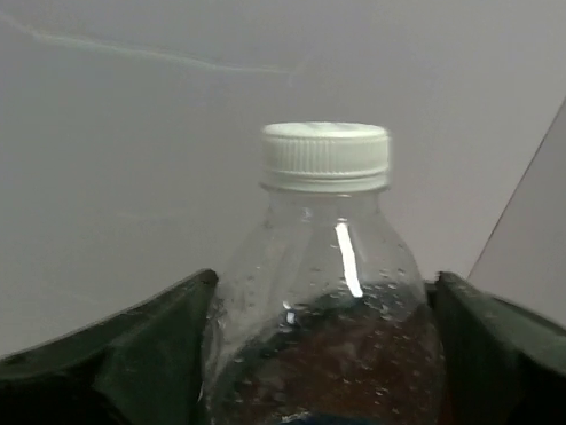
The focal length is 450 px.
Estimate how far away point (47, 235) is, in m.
0.201
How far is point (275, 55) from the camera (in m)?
0.209
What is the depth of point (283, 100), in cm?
22.7
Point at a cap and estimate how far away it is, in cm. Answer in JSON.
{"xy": [312, 157], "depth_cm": 10.4}
